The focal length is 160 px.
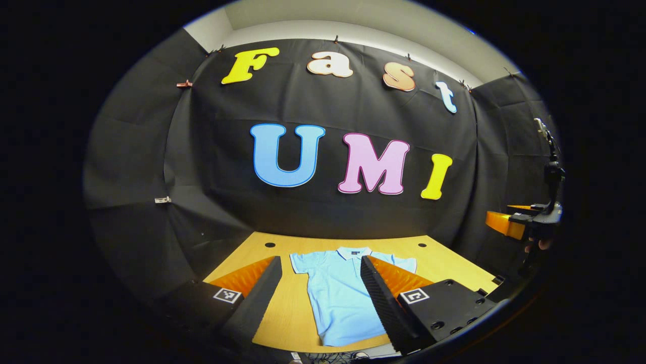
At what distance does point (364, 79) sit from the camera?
2.204ft

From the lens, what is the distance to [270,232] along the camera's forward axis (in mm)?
838

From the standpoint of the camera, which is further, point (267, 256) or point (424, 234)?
point (424, 234)

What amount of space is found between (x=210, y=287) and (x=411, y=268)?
72.2 cm

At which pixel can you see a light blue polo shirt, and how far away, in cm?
(337, 293), 41.0 cm

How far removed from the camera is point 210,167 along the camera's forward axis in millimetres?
682

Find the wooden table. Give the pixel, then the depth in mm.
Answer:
(444, 263), 522 mm

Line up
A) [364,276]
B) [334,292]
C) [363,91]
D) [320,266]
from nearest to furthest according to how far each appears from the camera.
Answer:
[364,276]
[334,292]
[320,266]
[363,91]

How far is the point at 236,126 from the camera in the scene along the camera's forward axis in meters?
0.653

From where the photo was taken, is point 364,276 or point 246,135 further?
point 246,135

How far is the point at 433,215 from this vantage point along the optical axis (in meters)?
0.823

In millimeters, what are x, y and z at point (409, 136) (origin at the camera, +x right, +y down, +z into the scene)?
(451, -293, 719)

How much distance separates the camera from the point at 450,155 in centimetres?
74.6

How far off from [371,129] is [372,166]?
0.674 ft

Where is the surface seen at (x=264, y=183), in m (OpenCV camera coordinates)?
(-0.273, -0.012, 0.732)

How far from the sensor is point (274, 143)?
678 millimetres

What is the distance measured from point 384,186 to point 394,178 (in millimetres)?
70

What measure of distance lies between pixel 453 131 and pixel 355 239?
1.003 m

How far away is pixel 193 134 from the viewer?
63.2 cm
